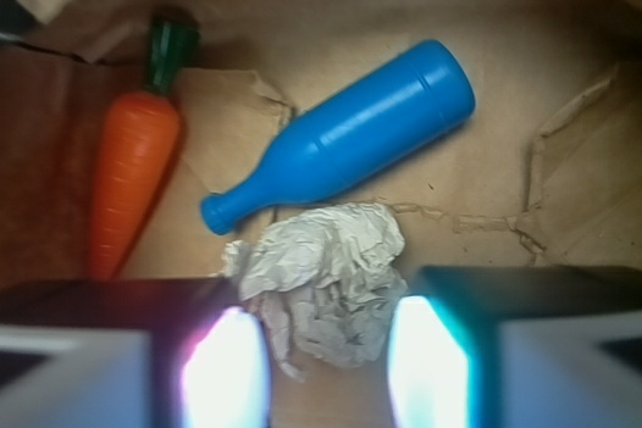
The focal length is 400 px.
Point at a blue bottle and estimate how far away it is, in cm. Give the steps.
Location: (413, 99)
Endpoints: (206, 223), (461, 70)
Apparent span = √((461 − 206)² + (223 − 70)²) = 297 px
Physical span ≈ 11.0 cm
Depth = focal length × physical span ÷ apparent span = 400 × 11.0 ÷ 297 = 14.8 cm
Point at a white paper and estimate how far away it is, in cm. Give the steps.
Location: (320, 298)
Endpoints: (297, 216), (355, 366)
Apparent span = √((355 − 297)² + (366 − 216)²) = 161 px
Physical span ≈ 5.6 cm
Depth = focal length × physical span ÷ apparent span = 400 × 5.6 ÷ 161 = 13.9 cm
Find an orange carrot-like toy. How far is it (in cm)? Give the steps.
Location: (142, 129)
Endpoints: (103, 136), (169, 159)
Apparent span = √((169 − 103)² + (159 − 136)²) = 70 px
Physical span ≈ 2.8 cm
Depth = focal length × physical span ÷ apparent span = 400 × 2.8 ÷ 70 = 16.0 cm
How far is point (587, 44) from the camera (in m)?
0.146
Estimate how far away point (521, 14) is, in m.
0.150
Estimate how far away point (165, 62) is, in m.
0.167
